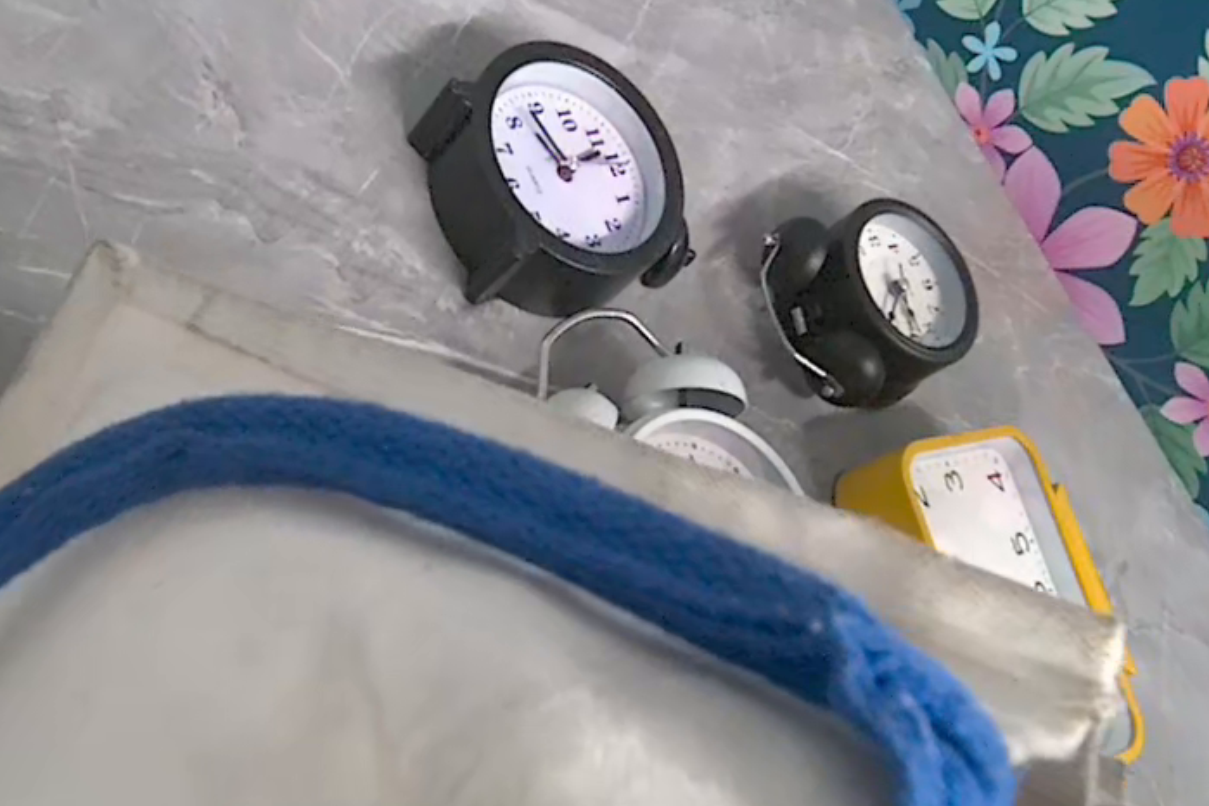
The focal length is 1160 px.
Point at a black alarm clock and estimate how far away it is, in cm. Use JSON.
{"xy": [540, 144], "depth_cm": 47.5}
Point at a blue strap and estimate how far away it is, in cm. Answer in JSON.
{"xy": [851, 670], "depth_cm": 9.9}
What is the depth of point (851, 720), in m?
0.099
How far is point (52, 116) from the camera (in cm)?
41.9
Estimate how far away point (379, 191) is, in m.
0.475
